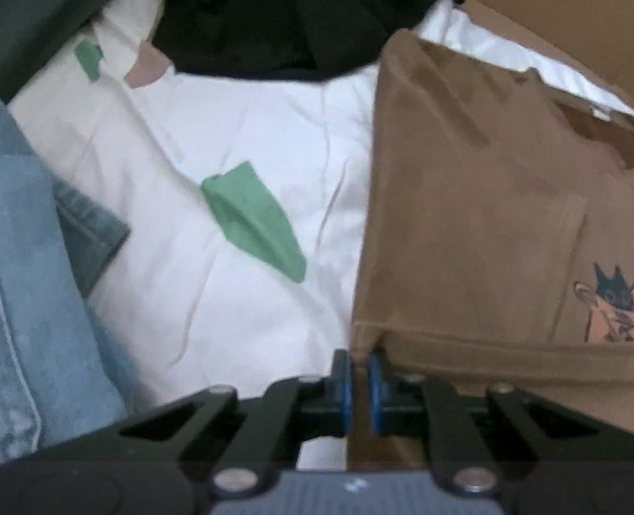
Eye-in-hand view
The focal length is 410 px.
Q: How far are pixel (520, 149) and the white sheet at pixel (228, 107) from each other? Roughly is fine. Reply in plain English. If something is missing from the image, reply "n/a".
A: Roughly 9 in in a straight line.
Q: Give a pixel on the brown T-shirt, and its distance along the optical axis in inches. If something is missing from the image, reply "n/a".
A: (470, 217), 9 in
